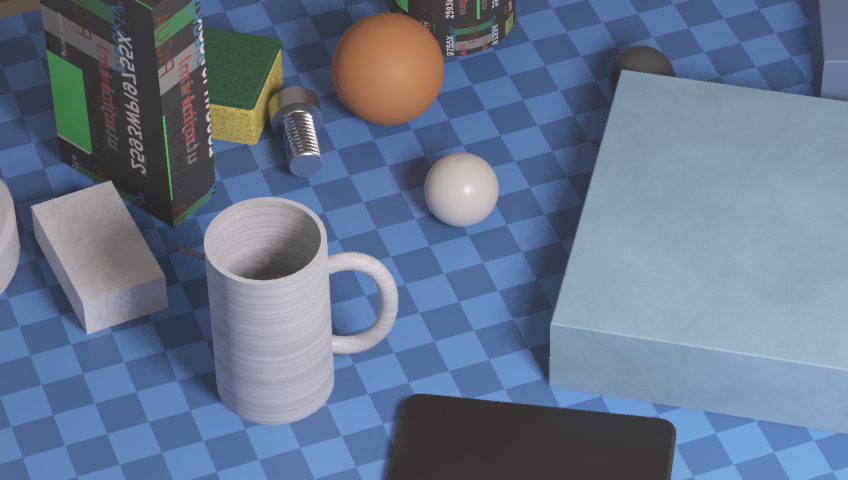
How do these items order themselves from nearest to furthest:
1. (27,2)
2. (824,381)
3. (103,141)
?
(824,381) < (103,141) < (27,2)

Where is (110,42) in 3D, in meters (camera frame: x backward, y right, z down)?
(-1.795, -0.174, -0.110)

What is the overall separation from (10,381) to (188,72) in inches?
7.80

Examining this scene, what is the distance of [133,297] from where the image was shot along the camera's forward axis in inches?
71.13

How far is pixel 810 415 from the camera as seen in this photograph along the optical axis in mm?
1745

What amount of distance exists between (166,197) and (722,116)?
32.2cm

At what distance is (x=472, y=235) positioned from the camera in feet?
6.104

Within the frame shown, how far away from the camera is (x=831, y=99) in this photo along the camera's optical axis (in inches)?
73.27

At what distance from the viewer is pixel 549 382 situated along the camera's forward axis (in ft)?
5.820

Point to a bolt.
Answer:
(298, 127)

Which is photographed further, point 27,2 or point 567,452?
point 27,2

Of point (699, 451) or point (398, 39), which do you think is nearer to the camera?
point (699, 451)

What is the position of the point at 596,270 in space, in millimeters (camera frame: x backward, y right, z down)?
(-1768, 94, 17)

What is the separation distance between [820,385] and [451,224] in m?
0.249

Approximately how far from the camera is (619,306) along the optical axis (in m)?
1.748

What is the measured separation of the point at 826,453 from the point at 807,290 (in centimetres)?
8.9

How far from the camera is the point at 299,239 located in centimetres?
174.0

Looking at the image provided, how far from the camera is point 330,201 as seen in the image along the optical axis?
74.09 inches
